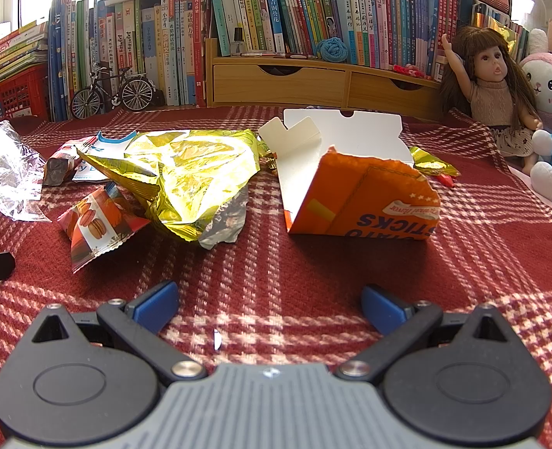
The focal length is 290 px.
Tell me how far into the scene the surface at (226, 229) sits, measured from the camera. Report lengths in inches. A rough figure will do. Answer in a sentence.
=> Looking through the camera, the surface at (226, 229) is about 7 inches away.
Quick one: depth of the surface at (277, 289)? Report lengths in inches. A rough figure will do. Answer in a sentence.
=> The picture puts the surface at (277, 289) at a depth of 6 inches.
Compute the norm of the vector from the surface at (31, 225) to the surface at (226, 229). Report lengths in inches. A rough figure will do. Answer in a sentence.
=> As the crow flies, the surface at (31, 225) to the surface at (226, 229) is 7 inches.
What is the distance between the camera and the surface at (256, 320)? Report lengths in inches. A rough figure will do. Answer in a sentence.
=> The surface at (256, 320) lies at roughly 5 inches from the camera.
What is the distance between the surface at (256, 320) and the surface at (260, 37), measured point to point? Report lengths in inches. A rough figure will do. Answer in a sentence.
=> The distance of the surface at (256, 320) from the surface at (260, 37) is about 21 inches.
camera to the surface at (31, 225) distance pls
Report lengths in inches. A rough figure will do. Tell me briefly.
=> The surface at (31, 225) is at a depth of 7 inches.
